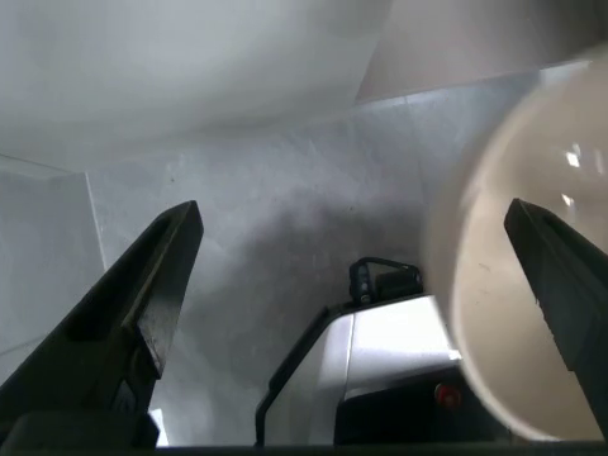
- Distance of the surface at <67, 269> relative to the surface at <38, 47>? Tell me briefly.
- About 42.6 centimeters.
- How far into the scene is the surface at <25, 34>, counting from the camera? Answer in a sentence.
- It's roughly 24.3 centimeters from the lens.
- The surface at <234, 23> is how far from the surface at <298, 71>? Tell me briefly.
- 11.6 centimeters
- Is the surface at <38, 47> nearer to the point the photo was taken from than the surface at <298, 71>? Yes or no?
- yes
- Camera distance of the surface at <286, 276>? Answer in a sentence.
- I'd say 70.6 centimeters.
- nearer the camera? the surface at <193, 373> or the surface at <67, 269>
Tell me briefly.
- The surface at <67, 269>.
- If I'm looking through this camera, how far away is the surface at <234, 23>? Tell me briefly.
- Estimated at 27.8 centimeters.
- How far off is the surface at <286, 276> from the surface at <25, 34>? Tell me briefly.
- Just about 51.8 centimeters.
